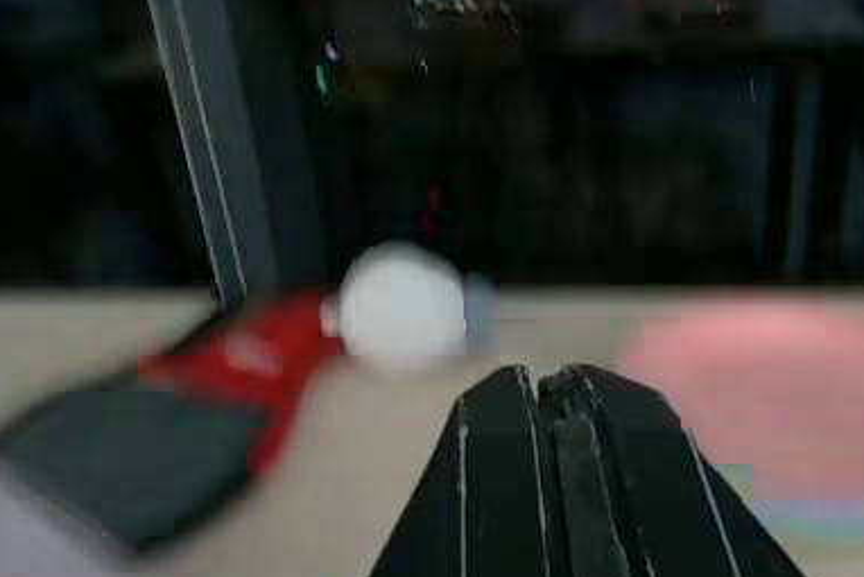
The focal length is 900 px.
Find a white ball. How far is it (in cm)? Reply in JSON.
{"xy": [403, 308], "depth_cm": 55.0}
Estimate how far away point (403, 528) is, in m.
0.069
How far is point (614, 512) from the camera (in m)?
0.070
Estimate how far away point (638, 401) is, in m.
0.082
